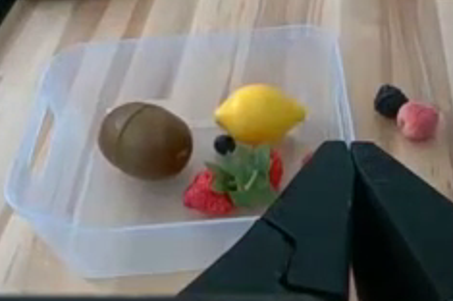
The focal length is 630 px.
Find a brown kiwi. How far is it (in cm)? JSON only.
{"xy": [145, 137], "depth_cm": 41.7}
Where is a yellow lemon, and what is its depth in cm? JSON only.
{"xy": [261, 116], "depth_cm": 42.8}
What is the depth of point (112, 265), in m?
0.368
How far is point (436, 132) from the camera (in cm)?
47.2
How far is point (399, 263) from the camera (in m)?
0.072
